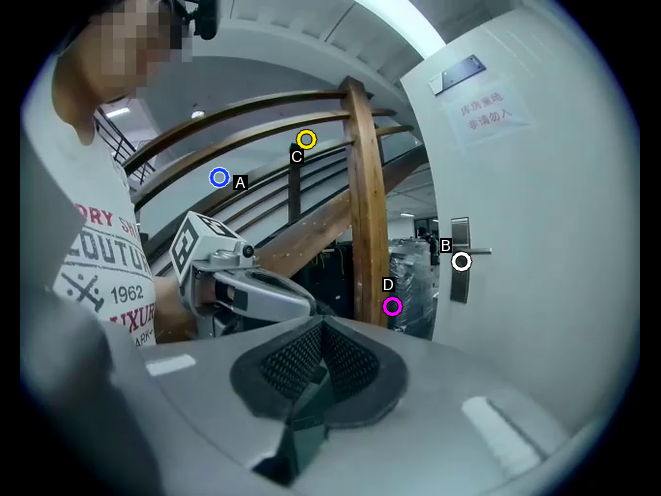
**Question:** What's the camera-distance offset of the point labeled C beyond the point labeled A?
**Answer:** The gap is 0.44 metres.

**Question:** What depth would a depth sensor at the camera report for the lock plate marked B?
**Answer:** The camera is 0.46 metres from the lock plate marked B.

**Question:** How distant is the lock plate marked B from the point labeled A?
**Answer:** roughly 2.77 metres

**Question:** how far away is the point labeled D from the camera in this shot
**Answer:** Approximately 1.23 metres.

